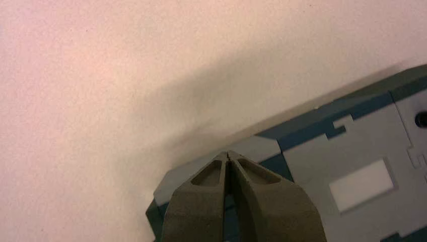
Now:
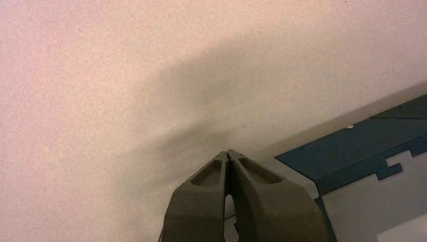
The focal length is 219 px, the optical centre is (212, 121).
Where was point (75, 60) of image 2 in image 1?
[83, 59]
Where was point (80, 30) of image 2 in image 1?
[87, 34]
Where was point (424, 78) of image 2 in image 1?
[379, 68]
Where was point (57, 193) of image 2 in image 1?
[68, 173]
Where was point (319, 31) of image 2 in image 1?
[289, 30]
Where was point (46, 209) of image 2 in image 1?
[58, 188]
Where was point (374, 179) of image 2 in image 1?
[325, 141]
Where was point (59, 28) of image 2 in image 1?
[69, 33]
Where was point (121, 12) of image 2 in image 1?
[121, 19]
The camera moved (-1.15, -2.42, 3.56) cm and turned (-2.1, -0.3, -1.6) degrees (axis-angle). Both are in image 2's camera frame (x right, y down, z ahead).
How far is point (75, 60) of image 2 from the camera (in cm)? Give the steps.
Match in image 1: (83, 59)
Lens distortion: small
Corrected for the turn = (83, 59) rotated by (2.1, 0.3, 1.6) degrees = (85, 47)
Parallax in y = 47 - 60 = -13 px
Pixels from centre = 47 - 121 = -74 px
Depth = (focal length * move down - pixels from centre * move ahead) / parallax = (219 * (-2.42) - (-74) * 3.56) / (-13) = (-529.98 - (-263.44)) / (-13) = -266.54 / (-13) = 20.5 cm
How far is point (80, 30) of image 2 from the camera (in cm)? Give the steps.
Match in image 1: (87, 34)
Lens distortion: small
Corrected for the turn = (87, 34) rotated by (2.1, 0.3, 1.6) degrees = (89, 21)
Parallax in x = 89 - 80 = 9 px, too small to triangulate
Estimated depth: about 20.5 cm
